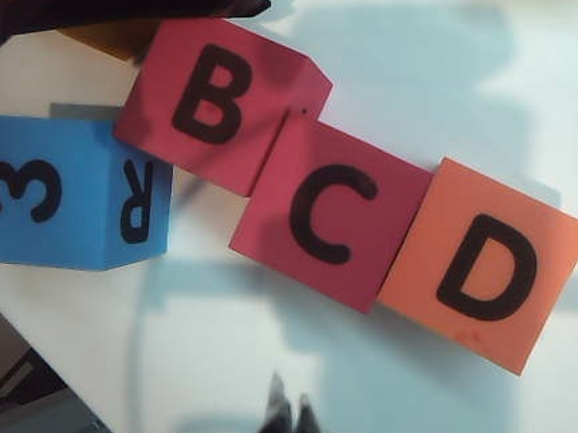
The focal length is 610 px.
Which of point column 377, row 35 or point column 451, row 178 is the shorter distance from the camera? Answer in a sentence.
Point column 451, row 178 sits closer.
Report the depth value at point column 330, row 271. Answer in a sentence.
It's roughly 7.7in from the lens.
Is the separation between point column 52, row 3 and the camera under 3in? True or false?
False.
